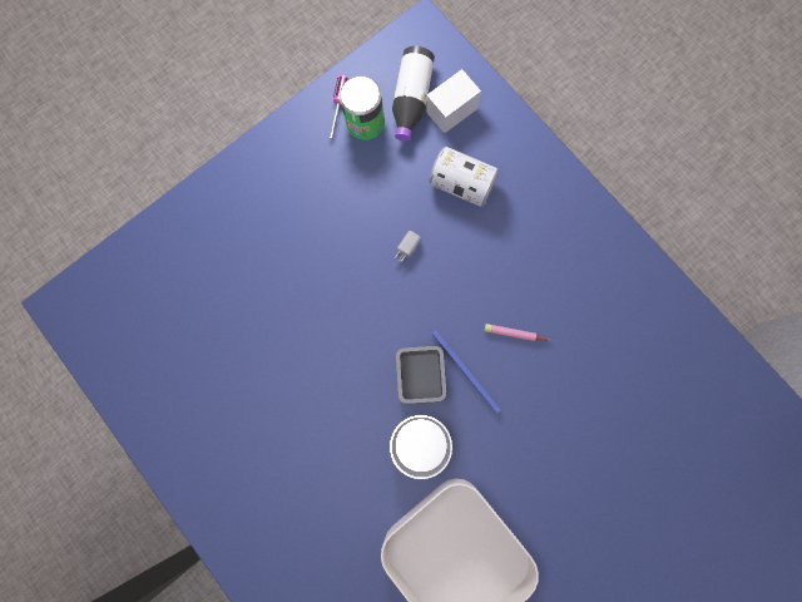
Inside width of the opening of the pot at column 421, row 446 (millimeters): 98
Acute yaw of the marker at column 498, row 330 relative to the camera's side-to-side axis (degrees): 11
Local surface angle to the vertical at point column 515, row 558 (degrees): 90
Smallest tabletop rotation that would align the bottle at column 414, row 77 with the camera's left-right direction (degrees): 79
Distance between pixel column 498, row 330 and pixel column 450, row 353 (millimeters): 94
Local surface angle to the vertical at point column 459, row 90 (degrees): 90
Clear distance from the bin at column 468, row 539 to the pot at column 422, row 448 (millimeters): 22
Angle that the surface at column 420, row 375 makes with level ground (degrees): 0
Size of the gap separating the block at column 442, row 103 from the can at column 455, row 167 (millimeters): 47
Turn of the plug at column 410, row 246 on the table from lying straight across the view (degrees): 57
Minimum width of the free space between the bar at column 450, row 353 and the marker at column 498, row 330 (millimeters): 67
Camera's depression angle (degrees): 80
